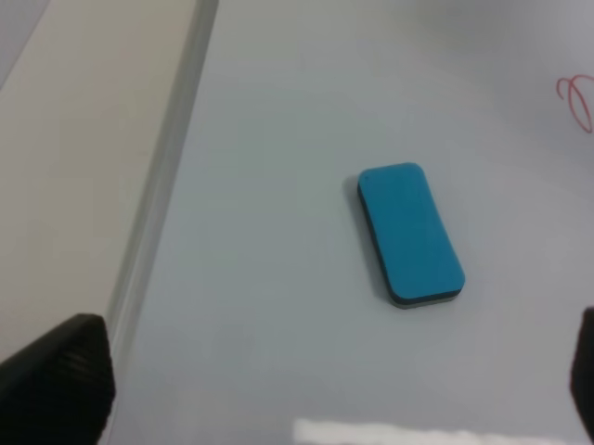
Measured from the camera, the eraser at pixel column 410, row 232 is 39.6 cm away.
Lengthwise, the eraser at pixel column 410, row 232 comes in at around 10.8 cm.
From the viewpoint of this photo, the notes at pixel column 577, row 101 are 47.0 cm away.
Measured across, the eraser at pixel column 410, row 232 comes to 5.0 cm.
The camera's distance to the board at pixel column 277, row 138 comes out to 46.1 cm.
